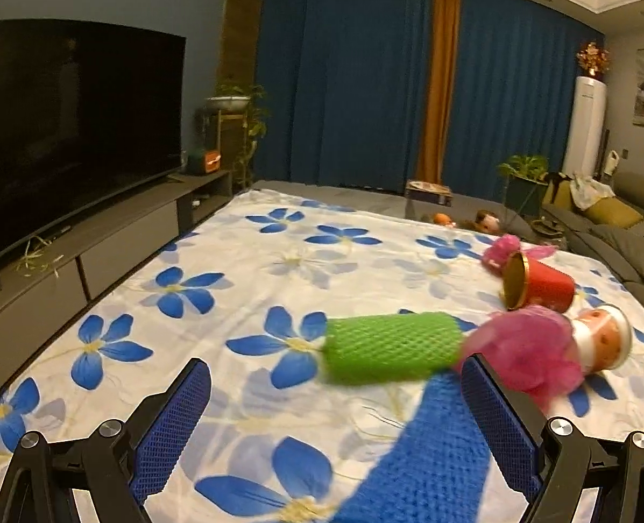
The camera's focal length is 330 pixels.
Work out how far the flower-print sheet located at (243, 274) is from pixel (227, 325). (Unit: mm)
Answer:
Roughly 99 mm.
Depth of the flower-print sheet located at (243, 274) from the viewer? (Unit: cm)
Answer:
38.3 cm, roughly.
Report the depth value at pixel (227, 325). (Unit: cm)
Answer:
Pixel (227, 325) sits about 29.5 cm away.
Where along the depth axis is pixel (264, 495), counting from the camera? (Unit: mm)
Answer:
Approximately 154 mm.
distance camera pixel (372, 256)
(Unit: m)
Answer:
Maybe 0.450 m.
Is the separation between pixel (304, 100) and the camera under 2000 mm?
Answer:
No.
